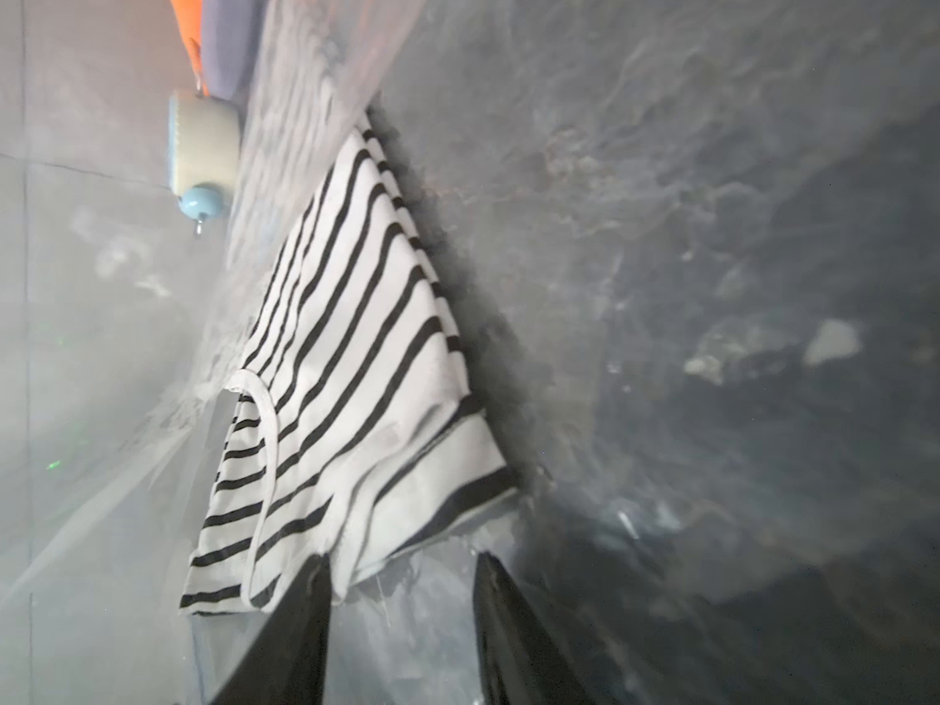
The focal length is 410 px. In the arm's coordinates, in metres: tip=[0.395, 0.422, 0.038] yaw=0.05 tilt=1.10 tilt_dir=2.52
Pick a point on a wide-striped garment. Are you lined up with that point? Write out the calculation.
Wide-striped garment: pixel (385, 465)
Spot straight below the gripper: (478, 555)
Error right in the image: about -0.018 m
Error up in the image: about 0.020 m
Image right, in the arm's axes = (cos(yaw), sin(yaw)) = (cos(0.05), sin(0.05)) = (0.999, 0.050)
Image up, in the arm's axes = (-sin(yaw), cos(yaw)) = (-0.050, 0.999)
Move = error right * image right + error up * image up = -0.018 * (0.999, 0.050) + 0.020 * (-0.050, 0.999) = (-0.019, 0.019) m
Target = tip + move = (0.395, 0.422) + (-0.019, 0.019) = (0.376, 0.441) m
Distance to move = sqrt((-0.019)^2 + 0.019^2) = 0.027 m
Lined up (within 0.02 m)? 0.027 >= 0.02, so no
